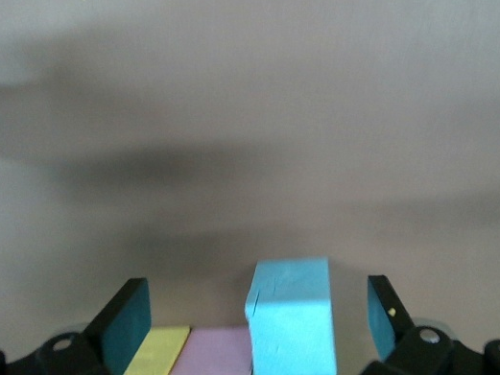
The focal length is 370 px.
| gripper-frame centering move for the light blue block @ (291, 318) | right 1.6 centimeters, down 6.4 centimeters |
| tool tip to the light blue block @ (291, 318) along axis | 7.5 centimeters |
